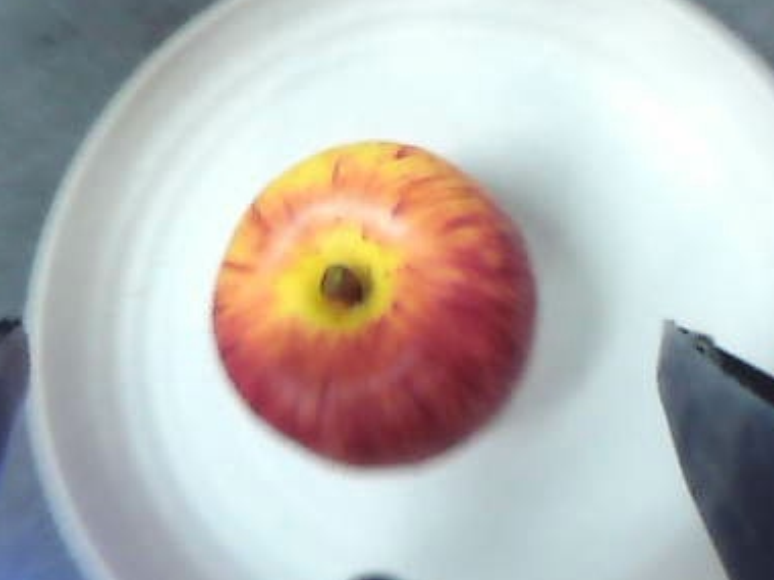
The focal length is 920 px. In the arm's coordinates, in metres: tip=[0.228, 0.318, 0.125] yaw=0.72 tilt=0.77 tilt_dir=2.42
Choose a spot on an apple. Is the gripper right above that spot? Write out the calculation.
Apple: pixel (373, 296)
Where the gripper would land: (411, 436)
Error right in the picture ≈ -0.002 m
Error up in the picture ≈ 0.018 m
Picture right, in the arm's axes = (cos(yaw), sin(yaw)) = (cos(0.72), sin(0.72)) = (0.752, 0.659)
Picture up, in the arm's axes = (-sin(yaw), cos(yaw)) = (-0.659, 0.752)
Move = error right × picture right + error up × picture up = -0.002 × (0.752, 0.659) + 0.018 × (-0.659, 0.752) = (-0.013, 0.012) m
Goal = tip + move = (0.228, 0.318) + (-0.013, 0.012) = (0.215, 0.330) m
Distance to move = √((-0.013)² + 0.012²) = 0.018 m
Lined up (within 0.02 m)? 0.018 < 0.02, so yes
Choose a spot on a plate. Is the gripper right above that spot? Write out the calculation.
Plate: pixel (675, 151)
Where the gripper would land: (411, 436)
Error right in the picture ≈ 0.071 m
Error up in the picture ≈ 0.070 m
Picture right, in the arm's axes = (cos(yaw), sin(yaw)) = (cos(0.72), sin(0.72)) = (0.752, 0.659)
Picture up, in the arm's axes = (-sin(yaw), cos(yaw)) = (-0.659, 0.752)
Move = error right × picture right + error up × picture up = 0.071 × (0.752, 0.659) + 0.070 × (-0.659, 0.752) = (0.007, 0.099) m
Goal = tip + move = (0.228, 0.318) + (0.007, 0.099) = (0.235, 0.417) m
Distance to move = √(0.007² + 0.099²) = 0.099 m
Lined up (within 0.02 m)? 0.099 ≥ 0.02, so no
